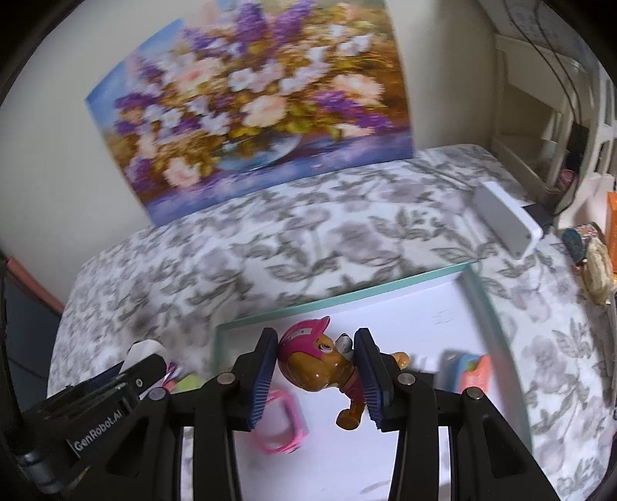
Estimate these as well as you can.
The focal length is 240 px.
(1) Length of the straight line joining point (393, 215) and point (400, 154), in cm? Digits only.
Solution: 15.6
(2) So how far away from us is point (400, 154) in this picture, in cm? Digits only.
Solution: 37.3
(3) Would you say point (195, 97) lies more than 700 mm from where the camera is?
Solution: nope
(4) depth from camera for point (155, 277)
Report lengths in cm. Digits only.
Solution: 37.5
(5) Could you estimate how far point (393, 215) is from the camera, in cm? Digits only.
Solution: 30.9
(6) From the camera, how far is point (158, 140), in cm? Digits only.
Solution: 32.9
